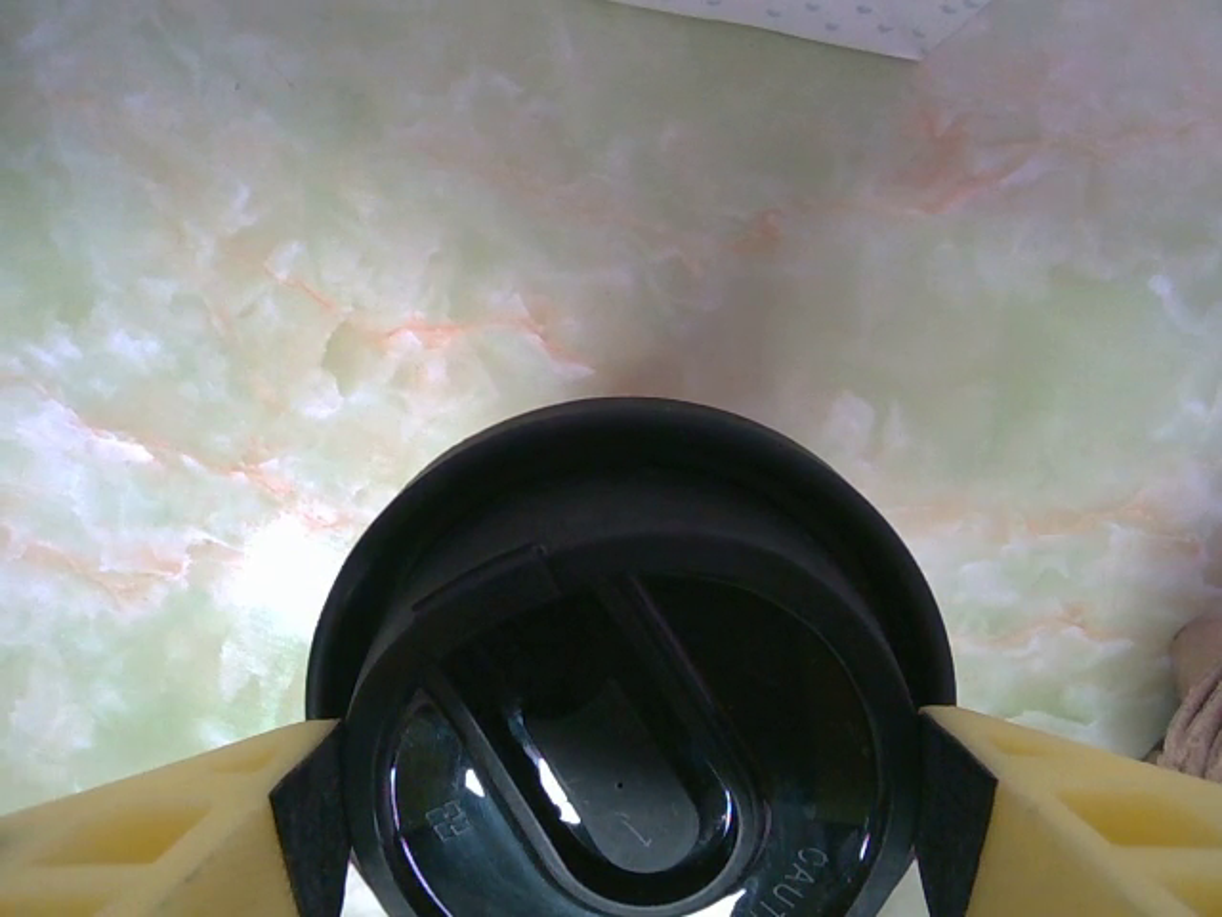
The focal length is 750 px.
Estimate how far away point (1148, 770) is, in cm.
7.2
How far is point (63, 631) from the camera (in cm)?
23.2
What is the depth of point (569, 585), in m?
0.078
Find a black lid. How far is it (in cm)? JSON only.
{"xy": [613, 658], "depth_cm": 8.4}
